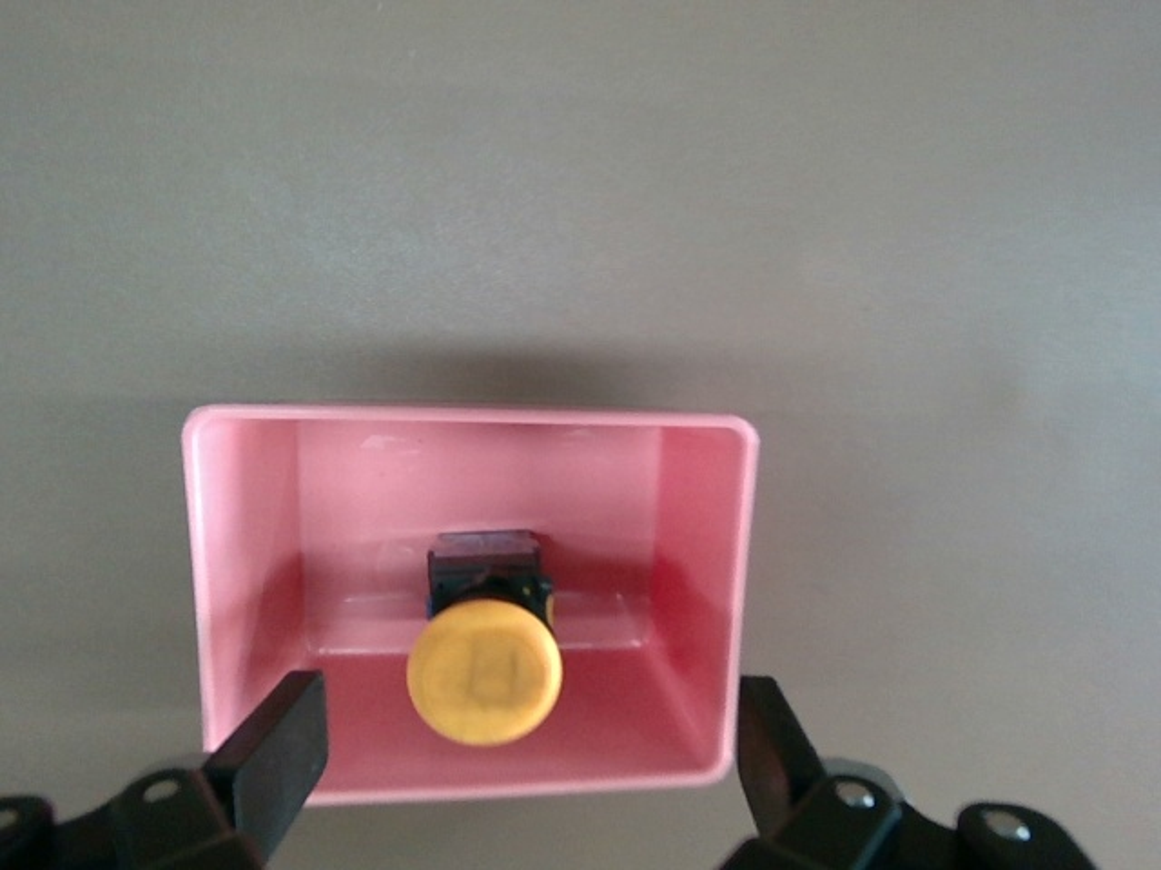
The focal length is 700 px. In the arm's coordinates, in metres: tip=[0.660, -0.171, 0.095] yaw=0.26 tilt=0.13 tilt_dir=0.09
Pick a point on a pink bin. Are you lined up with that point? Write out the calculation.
Pink bin: at (706, 526)
Going straight down, the gripper lands at: (533, 659)
Gap right in the image ≈ 0.057 m
Gap up in the image ≈ 0.023 m
Image right, in the arm's axes = (cos(yaw), sin(yaw)) = (cos(0.26), sin(0.26)) = (0.966, 0.257)
Image up, in the arm's axes = (-sin(yaw), cos(yaw)) = (-0.257, 0.966)
Move = gap right × image right + gap up × image up = 0.057 × (0.966, 0.257) + 0.023 × (-0.257, 0.966) = (0.049, 0.037) m
New position = tip + move = (0.660, -0.171) + (0.049, 0.037) = (0.709, -0.134) m
Length of the move = √(0.049² + 0.037²) = 0.061 m
Lined up (within 0.02 m)? 0.061 ≥ 0.02, so no
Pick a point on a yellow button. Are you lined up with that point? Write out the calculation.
Yellow button: at (485, 673)
Going straight down, the gripper lands at: (533, 659)
Gap right in the image ≈ -0.012 m
Gap up in the image ≈ -0.004 m
Image right, in the arm's axes = (cos(yaw), sin(yaw)) = (cos(0.26), sin(0.26)) = (0.966, 0.257)
Image up, in the arm's axes = (-sin(yaw), cos(yaw)) = (-0.257, 0.966)
Move = gap right × image right + gap up × image up = -0.012 × (0.966, 0.257) + (-0.004) × (-0.257, 0.966) = (-0.011, -0.007) m
New position = tip + move = (0.660, -0.171) + (-0.011, -0.007) = (0.649, -0.178) m
Length of the move = √((-0.011)² + (-0.007)²) = 0.013 m
Lined up (within 0.02 m)? 0.013 < 0.02, so yes
